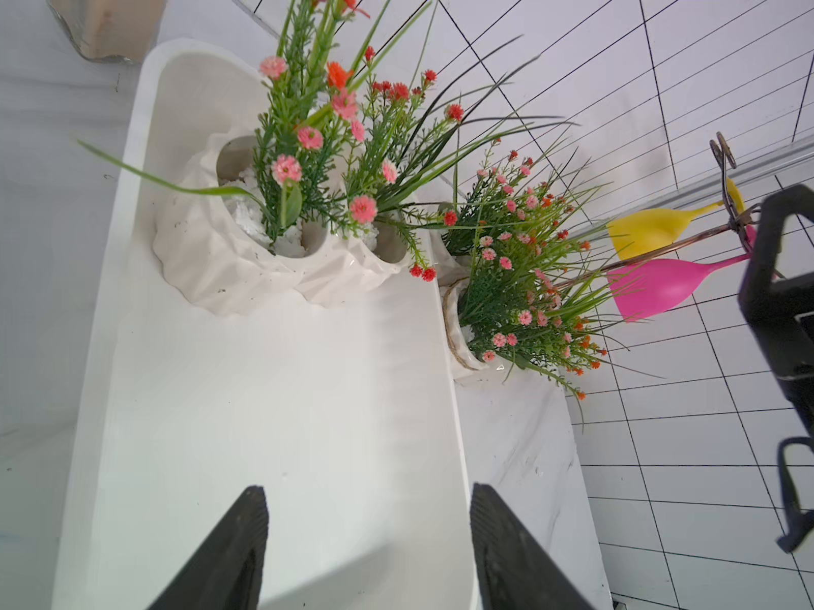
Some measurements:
1. how far is the white flower pot at x=465, y=365 off the gripper centerline, left or right? Tell me briefly.
Just about 9.8 centimetres right.
2. How far forward is the white flower pot at x=465, y=365, measured from the fingertips along where the gripper points? Tell me briefly.
19.9 centimetres ahead.
